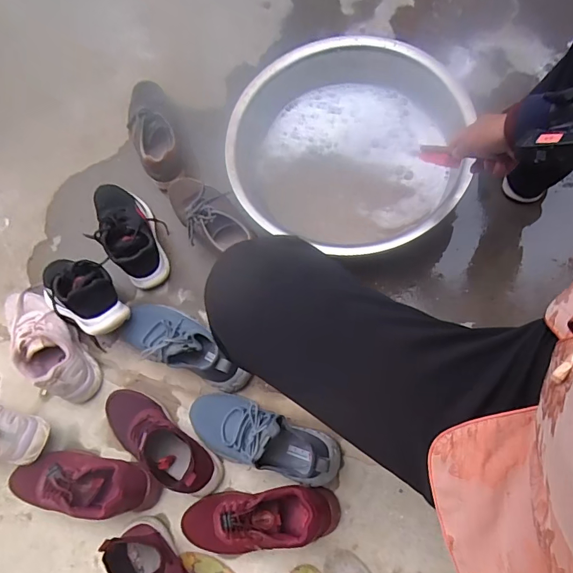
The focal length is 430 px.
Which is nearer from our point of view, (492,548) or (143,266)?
(492,548)

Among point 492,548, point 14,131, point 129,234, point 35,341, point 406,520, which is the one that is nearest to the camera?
point 492,548

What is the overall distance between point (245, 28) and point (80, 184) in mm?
518

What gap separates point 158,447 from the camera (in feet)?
2.58

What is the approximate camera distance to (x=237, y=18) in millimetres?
1110

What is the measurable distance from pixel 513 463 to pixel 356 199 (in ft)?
2.06

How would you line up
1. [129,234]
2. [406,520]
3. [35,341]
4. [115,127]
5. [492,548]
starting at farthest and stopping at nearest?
[115,127] → [129,234] → [35,341] → [406,520] → [492,548]

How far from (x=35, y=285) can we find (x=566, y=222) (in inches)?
41.69

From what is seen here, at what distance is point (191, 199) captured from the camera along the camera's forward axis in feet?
3.08

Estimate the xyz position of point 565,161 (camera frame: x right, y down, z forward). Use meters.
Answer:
(0.288, -0.126, 0.427)

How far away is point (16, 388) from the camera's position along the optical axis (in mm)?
904

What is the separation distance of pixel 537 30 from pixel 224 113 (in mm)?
735

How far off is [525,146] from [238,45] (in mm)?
868

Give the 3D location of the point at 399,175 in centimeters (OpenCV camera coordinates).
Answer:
(23.0, -21.5, 86.9)

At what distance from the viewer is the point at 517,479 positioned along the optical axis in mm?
316

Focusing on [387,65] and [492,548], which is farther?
[387,65]

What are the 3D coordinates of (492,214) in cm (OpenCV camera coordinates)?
(42.2, -14.2, 85.3)

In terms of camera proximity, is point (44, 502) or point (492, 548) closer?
point (492, 548)

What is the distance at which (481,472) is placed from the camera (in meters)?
0.33

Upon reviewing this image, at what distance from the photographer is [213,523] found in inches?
26.49

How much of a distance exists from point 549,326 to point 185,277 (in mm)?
711

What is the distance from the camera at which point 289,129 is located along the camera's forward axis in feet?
3.12

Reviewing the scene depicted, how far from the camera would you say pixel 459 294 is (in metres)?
0.80
